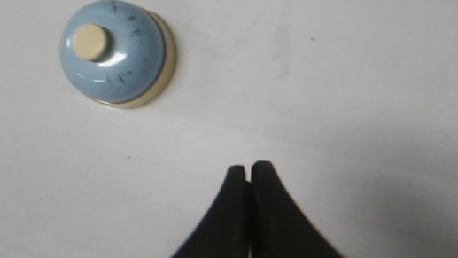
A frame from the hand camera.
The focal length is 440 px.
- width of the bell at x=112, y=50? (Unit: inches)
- Best guess: 2.6 inches.
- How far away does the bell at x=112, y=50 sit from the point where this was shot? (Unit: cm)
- Roughly 23.6 centimeters from the viewpoint.
